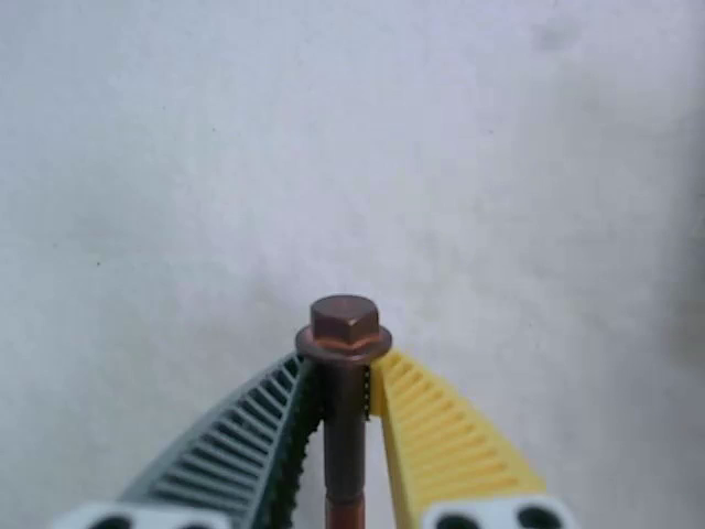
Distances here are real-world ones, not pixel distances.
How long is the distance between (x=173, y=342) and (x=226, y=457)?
9.5 cm

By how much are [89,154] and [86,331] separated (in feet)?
0.255

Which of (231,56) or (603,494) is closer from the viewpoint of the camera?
(603,494)

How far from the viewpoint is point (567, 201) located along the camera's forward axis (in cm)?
18.0

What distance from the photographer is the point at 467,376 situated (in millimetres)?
162

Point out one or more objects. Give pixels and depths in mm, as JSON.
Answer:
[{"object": "bolt", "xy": [344, 423], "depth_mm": 121}]

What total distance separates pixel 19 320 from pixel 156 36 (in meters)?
0.138

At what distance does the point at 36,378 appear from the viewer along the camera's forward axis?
0.177m

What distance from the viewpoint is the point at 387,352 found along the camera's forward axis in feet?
0.389

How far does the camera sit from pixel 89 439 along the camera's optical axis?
16.8 cm

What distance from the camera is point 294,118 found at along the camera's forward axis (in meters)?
0.205

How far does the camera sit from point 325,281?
7.02 inches

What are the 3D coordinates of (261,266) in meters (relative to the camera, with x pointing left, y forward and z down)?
(0.034, 0.183, -0.001)

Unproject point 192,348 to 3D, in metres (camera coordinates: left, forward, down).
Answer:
(0.056, 0.175, 0.028)

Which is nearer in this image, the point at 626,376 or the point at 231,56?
the point at 626,376

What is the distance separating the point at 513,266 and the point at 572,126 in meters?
0.062

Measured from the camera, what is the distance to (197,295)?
18.2 cm
